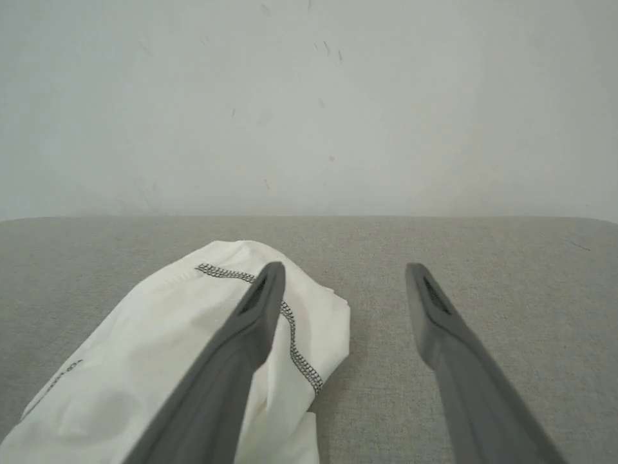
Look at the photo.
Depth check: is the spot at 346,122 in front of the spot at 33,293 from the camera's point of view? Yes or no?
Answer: no
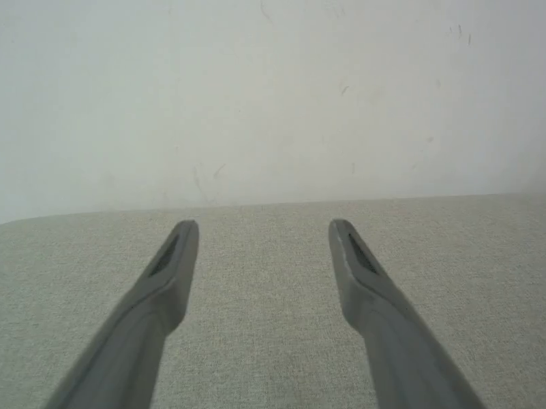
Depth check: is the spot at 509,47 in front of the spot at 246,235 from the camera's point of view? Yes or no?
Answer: no
